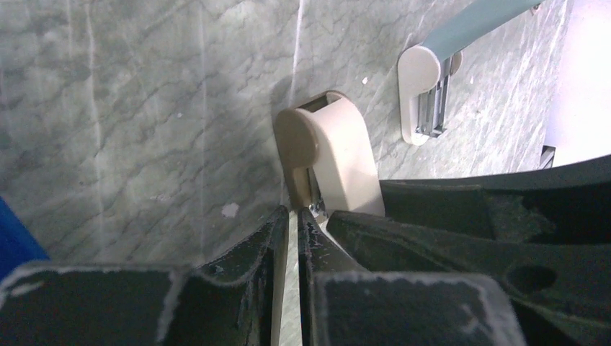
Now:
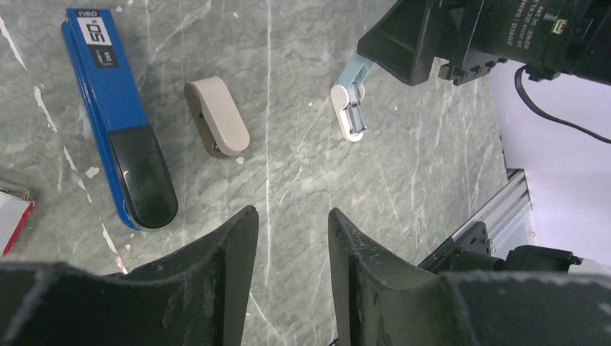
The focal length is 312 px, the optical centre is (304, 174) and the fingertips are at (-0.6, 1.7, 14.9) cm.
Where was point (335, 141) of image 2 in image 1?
[389, 145]
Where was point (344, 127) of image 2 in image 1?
[409, 122]
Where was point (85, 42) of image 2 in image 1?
out of view
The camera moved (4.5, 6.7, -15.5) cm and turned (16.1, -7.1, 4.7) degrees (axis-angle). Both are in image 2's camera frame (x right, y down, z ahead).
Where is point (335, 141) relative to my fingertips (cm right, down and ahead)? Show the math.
In image 1: (389, 145)
Lens distortion: small
Corrected for the turn = (389, 145) rotated by (-16.1, 7.1, -4.7) degrees = (434, 225)
Disparity in x = 434 - 335 = 99 px
Pixels from centre = 434 - 304 = 130 px
Depth = (focal length · move right - pixels from centre · move ahead) / disparity = (312 · 4.5 - 130 · (-15.5)) / 99 = (1404 - (-2015)) / 99 = 3419 / 99 = 34.5 cm
Right of the camera = (x - centre x) · depth / focal length = (335 - 304) · 34.5 / 312 = 3.4 cm
Down from the camera = (y - centre y) · depth / focal length = (141 - 174) · 34.5 / 312 = -3.6 cm
Offset = (right, down, depth) - fingertips = (3.4, -3.6, 34.5) - (-0.6, 1.7, 14.9) = (4.0, -5.3, 19.6) cm
Is that point where the fingertips would close? no
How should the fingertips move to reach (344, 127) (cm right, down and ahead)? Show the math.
In image 1: (409, 122)
Lens distortion: small
Corrected for the turn = (409, 122) rotated by (-16.1, 7.1, -4.7) degrees = (452, 200)
Disparity in x = 452 - 344 = 108 px
Pixels from centre = 452 - 304 = 148 px
Depth = (focal length · move right - pixels from centre · move ahead) / disparity = (312 · 4.5 - 148 · (-15.5)) / 108 = (1404 - (-2294)) / 108 = 3698 / 108 = 34.2 cm
Right of the camera = (x - centre x) · depth / focal length = (344 - 304) · 34.2 / 312 = 4.4 cm
Down from the camera = (y - centre y) · depth / focal length = (127 - 174) · 34.2 / 312 = -5.2 cm
Offset = (right, down, depth) - fingertips = (4.4, -5.2, 34.2) - (-0.6, 1.7, 14.9) = (5.0, -6.9, 19.3) cm
Is that point where the fingertips would close? no
